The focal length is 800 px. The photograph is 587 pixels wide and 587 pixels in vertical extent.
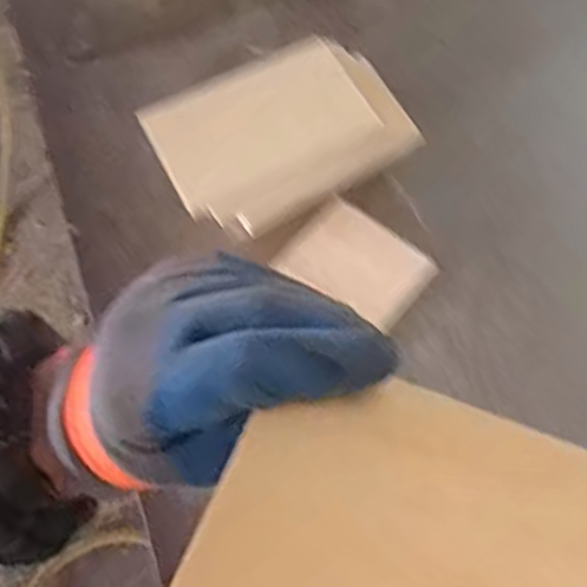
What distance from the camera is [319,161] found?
0.708 meters

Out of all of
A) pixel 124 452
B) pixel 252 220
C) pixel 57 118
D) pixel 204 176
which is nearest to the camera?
pixel 124 452

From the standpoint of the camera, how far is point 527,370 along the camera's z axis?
28.05 inches

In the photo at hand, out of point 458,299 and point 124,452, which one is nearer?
point 124,452

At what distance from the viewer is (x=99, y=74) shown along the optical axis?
89.3 centimetres

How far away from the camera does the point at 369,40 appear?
930mm

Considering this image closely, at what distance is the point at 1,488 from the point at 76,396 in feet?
0.154

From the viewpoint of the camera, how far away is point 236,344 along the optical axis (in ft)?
0.959

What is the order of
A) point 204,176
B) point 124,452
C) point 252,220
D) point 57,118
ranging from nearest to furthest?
1. point 124,452
2. point 204,176
3. point 252,220
4. point 57,118

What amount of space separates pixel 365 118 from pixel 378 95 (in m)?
0.046

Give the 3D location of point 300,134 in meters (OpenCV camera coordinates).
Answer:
(0.006, -0.139, 0.690)

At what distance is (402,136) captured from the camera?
2.441 ft

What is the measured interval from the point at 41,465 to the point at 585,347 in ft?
1.709

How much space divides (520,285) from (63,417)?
0.506 metres

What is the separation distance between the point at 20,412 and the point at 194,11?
69.3cm

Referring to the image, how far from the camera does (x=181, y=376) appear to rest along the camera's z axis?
29.4cm

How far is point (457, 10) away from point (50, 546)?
0.736 meters

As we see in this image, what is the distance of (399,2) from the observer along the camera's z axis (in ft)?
3.135

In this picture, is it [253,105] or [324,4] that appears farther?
[324,4]

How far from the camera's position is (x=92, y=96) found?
889mm

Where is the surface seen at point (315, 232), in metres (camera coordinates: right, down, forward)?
(0.021, -0.056, 0.729)

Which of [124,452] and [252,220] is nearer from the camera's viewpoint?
[124,452]

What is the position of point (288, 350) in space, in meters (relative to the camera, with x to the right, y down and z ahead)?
(-0.001, 0.020, 0.295)
